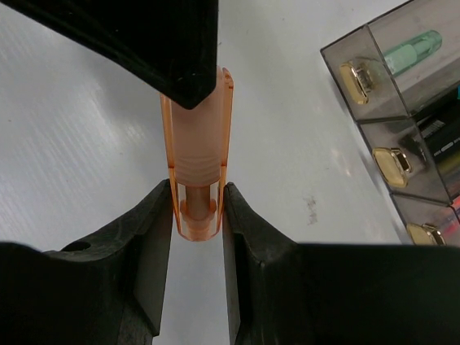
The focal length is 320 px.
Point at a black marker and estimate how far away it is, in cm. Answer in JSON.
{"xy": [440, 136], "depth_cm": 30.2}
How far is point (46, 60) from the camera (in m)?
0.254
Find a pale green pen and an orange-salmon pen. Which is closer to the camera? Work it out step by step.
Pale green pen: pixel (414, 50), depth ~ 30.3 cm
Orange-salmon pen: pixel (196, 141), depth ~ 12.2 cm
Compare the depths: 12.2 < 30.3
Answer: orange-salmon pen
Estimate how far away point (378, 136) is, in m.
0.285
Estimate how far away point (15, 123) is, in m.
0.250
